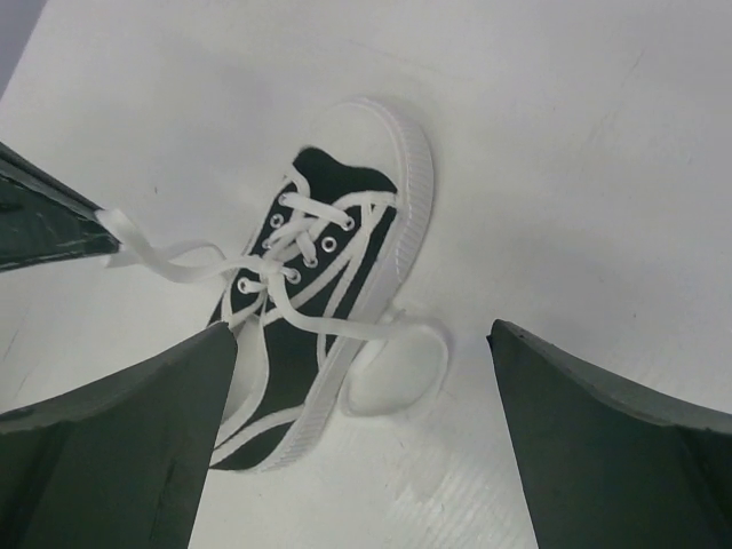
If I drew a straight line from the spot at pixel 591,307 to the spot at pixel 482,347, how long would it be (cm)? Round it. Roughly 6cm.
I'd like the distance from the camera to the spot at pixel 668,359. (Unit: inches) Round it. Estimated at 9in.
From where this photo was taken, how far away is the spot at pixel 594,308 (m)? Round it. Approximately 0.24m.
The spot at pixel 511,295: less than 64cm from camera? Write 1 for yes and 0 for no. 1
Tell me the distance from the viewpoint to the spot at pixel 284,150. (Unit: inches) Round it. 13in from the camera.
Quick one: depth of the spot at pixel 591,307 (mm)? Somewhere near 239mm.
